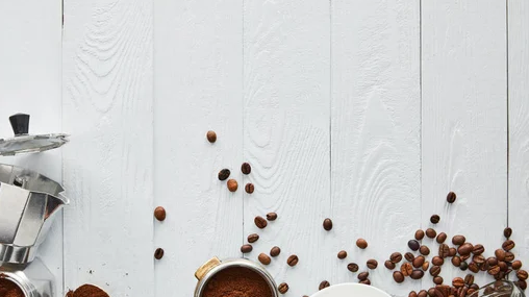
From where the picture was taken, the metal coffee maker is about 654 millimeters away.
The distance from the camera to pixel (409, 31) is 726 millimeters.
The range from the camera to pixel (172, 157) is 724 millimeters.
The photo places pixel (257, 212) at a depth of 726 millimeters.
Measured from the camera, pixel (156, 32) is 720 millimeters away.
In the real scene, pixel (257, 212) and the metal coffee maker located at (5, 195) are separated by 212 millimeters, point to point.
